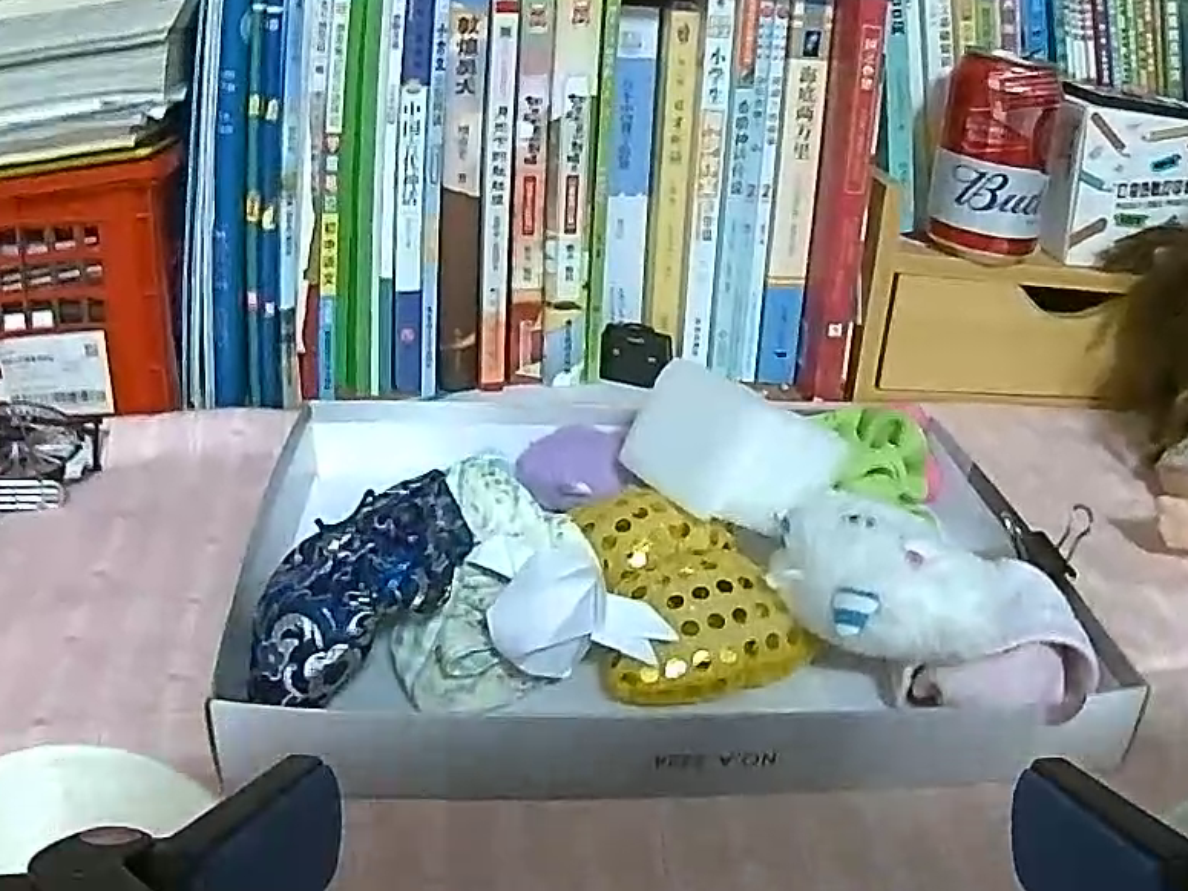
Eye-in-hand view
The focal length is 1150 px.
- If someone meant to list the gold sequin pouch at 693,586 and the white plush toy from right to left but mistakenly went left to right, which would they name first, the gold sequin pouch at 693,586 or the white plush toy?
= the gold sequin pouch
- Turn the picture a full 360 degrees. Is the dark blue patterned pouch at 356,586 now to the right or left of the white plush toy?
= left
- Which side of the gold sequin pouch at 693,586, right or left in the camera view, faces away from the dark blue patterned pouch at 356,586?
= right
